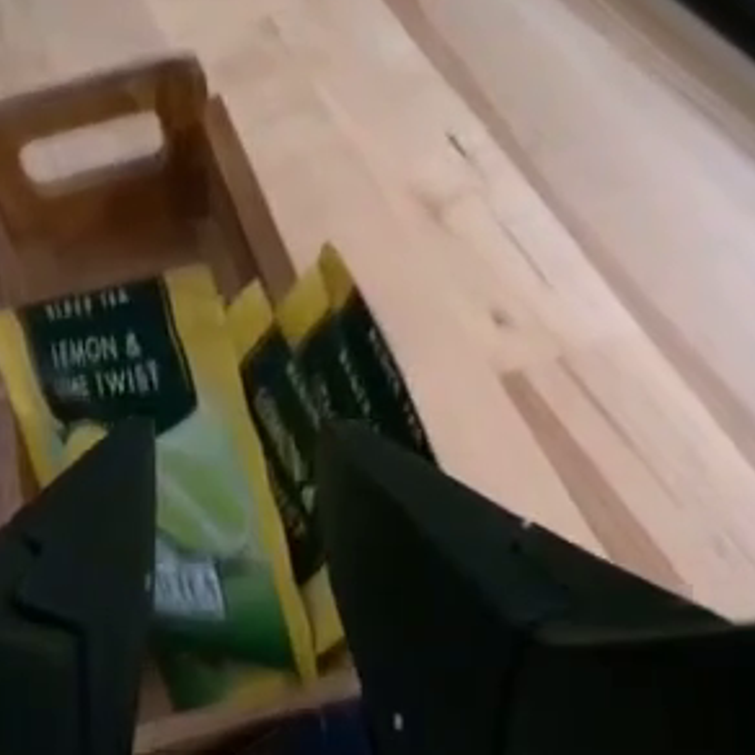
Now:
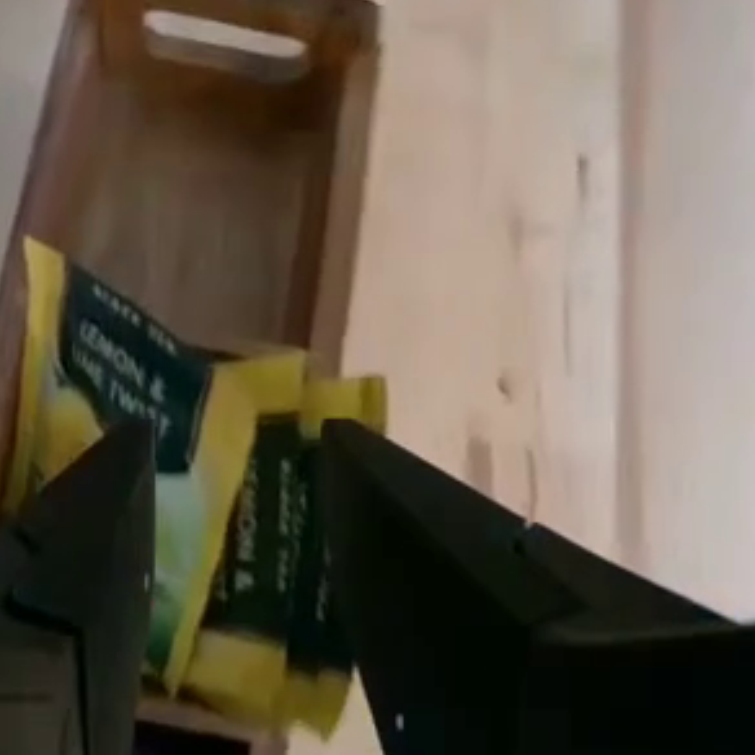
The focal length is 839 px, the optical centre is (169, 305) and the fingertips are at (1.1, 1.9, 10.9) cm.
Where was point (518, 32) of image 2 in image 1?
[343, 89]
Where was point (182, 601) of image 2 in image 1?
[264, 559]
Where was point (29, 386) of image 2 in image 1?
[37, 455]
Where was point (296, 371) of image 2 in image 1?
[258, 299]
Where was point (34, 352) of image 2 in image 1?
[31, 427]
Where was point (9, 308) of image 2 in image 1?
out of view
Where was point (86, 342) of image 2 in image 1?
[62, 364]
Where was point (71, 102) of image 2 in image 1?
out of view
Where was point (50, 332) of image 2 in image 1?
[33, 393]
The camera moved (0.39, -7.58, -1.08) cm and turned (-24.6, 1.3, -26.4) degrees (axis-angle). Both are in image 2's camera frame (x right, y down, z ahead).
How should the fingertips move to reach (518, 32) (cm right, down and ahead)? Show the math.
Match in image 1: (343, 89)
Lens distortion: small
Corrected for the turn = (343, 89) rotated by (24.6, -1.3, 26.4) degrees = (544, -225)
Shift in y = -225 - 32 = -257 px
Pixels from centre = -225 - 305 = -530 px
Depth = (focal length * move down - pixels from centre * move ahead) / shift = (839 * (-7.58) - (-530) * (-1.08)) / (-257) = (-6359.62 - 572.4) / (-257) = -6932.02 / (-257) = 27.0 cm
Right of the camera = (x - centre x) * depth / focal length = (518 - 169) * 27.0 / 839 = 11.2 cm
Down from the camera = (y - centre y) * depth / focal length = (32 - 305) * 27.0 / 839 = -8.8 cm
Offset = (right, down, depth) - fingertips = (11.2, -8.8, 27.0) - (1.1, 1.9, 10.9) = (10.1, -10.7, 16.1) cm
Between the fingers? no
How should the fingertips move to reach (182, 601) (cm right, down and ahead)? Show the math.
Match in image 1: (264, 559)
Lens distortion: small
Corrected for the turn = (264, 559) rotated by (24.6, -1.3, 26.4) degrees = (205, 214)
Shift in y = 214 - 601 = -387 px
Pixels from centre = 214 - 305 = -91 px
Depth = (focal length * move down - pixels from centre * move ahead) / shift = (839 * (-7.58) - (-91) * (-1.08)) / (-387) = (-6359.62 - 98.28) / (-387) = -6457.9 / (-387) = 16.7 cm
Right of the camera = (x - centre x) * depth / focal length = (182 - 169) * 16.7 / 839 = 0.3 cm
Down from the camera = (y - centre y) * depth / focal length = (601 - 305) * 16.7 / 839 = 5.9 cm
Offset = (right, down, depth) - fingertips = (0.3, 5.9, 16.7) - (1.1, 1.9, 10.9) = (-0.8, 4.0, 5.8) cm
Between the fingers? no
